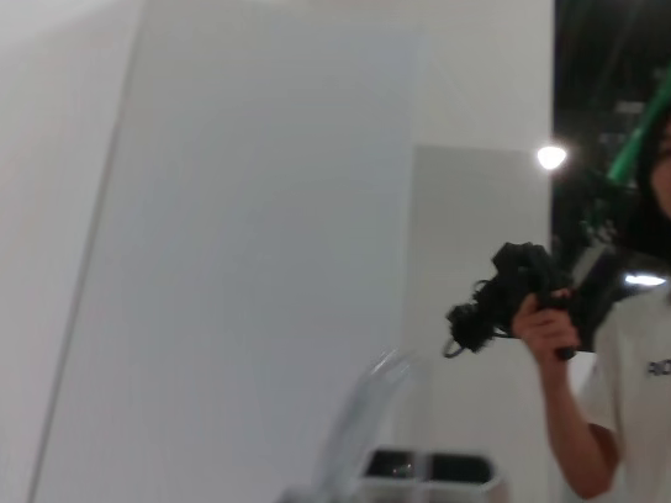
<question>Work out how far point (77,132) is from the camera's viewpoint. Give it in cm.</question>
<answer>around 88.8 cm</answer>
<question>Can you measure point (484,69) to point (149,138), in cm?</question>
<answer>around 148.7 cm</answer>
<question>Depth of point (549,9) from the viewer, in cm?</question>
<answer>around 229.3 cm</answer>
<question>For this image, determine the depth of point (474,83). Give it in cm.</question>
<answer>around 224.6 cm</answer>
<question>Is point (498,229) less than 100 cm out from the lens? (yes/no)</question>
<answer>no</answer>
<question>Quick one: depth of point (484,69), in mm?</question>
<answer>around 2255 mm</answer>
